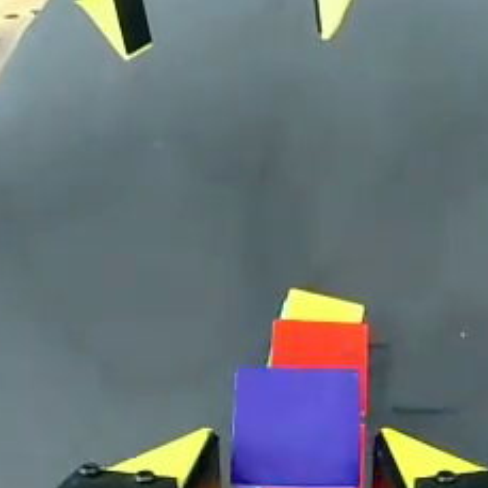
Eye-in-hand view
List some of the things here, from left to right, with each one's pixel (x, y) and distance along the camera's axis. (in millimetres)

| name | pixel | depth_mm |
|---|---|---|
| red block | [297, 344] | 141 |
| yellow block | [299, 303] | 177 |

